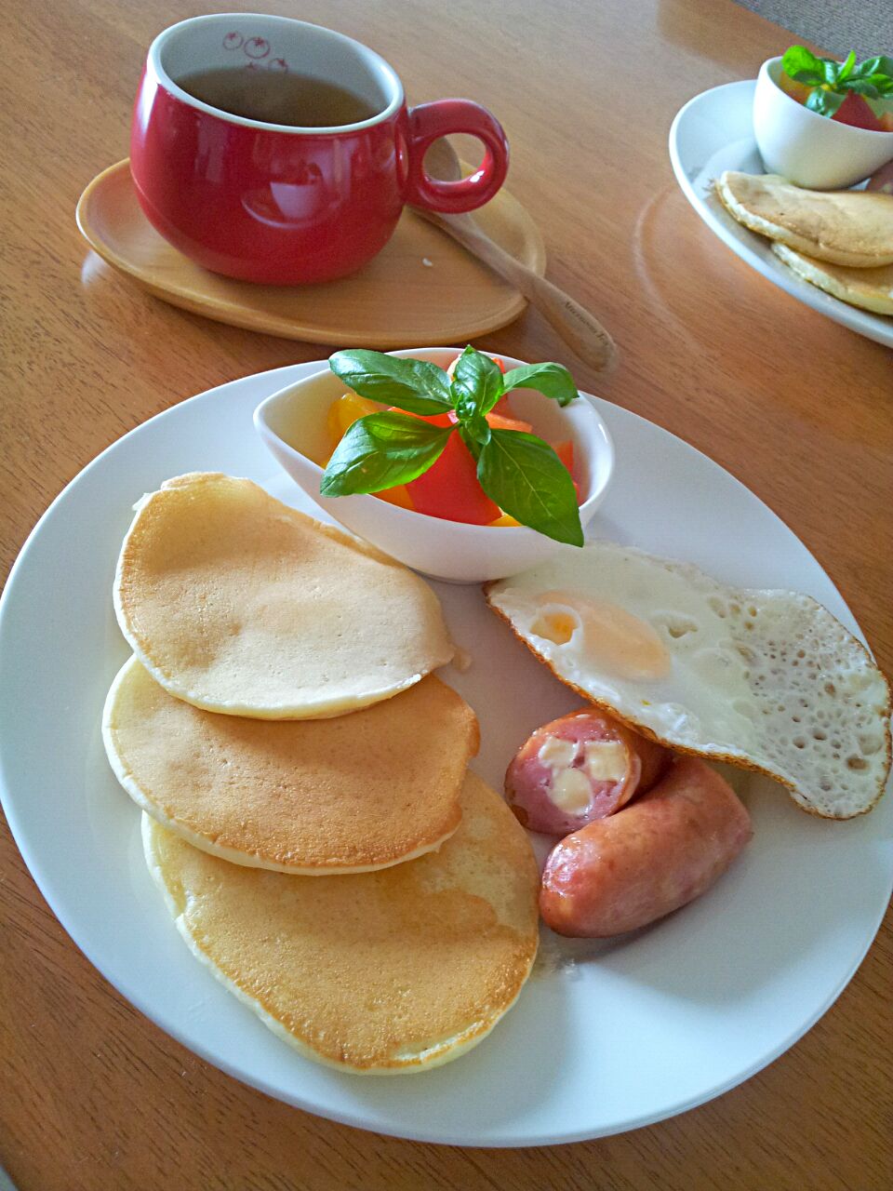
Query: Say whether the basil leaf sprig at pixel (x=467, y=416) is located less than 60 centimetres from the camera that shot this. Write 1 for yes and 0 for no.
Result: 1
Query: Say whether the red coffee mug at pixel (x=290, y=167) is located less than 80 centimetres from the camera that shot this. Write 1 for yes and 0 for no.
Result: 1
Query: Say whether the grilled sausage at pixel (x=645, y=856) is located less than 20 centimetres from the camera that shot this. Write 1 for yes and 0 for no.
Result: 0
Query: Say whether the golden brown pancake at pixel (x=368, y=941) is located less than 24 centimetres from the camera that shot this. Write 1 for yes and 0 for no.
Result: 0
